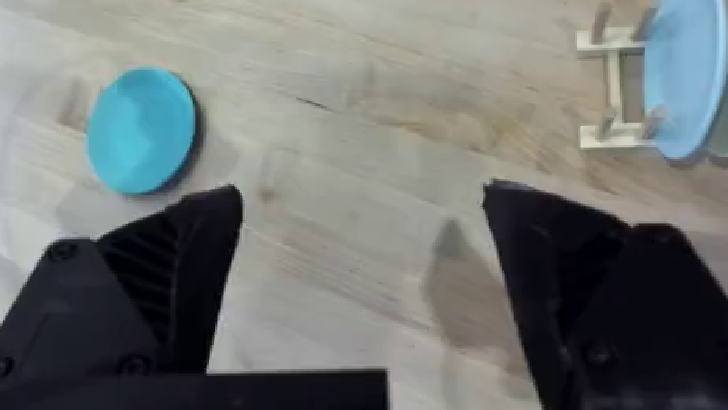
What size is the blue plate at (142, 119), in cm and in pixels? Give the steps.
True size ~ 11.4 cm
Edges: (141, 69), (141, 192)
Apparent size = 192 - 69 = 123 px
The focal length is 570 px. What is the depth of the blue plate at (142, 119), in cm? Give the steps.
Depth = focal length * true size / apparent size = 570 * 11.4 / 123 = 52.8 cm
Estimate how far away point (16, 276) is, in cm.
53.4
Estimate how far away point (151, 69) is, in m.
0.516
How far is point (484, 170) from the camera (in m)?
0.415
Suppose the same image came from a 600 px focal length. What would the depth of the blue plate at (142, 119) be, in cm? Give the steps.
Depth = focal length * true size / apparent size = 600 * 11.4 / 123 = 55.6 cm
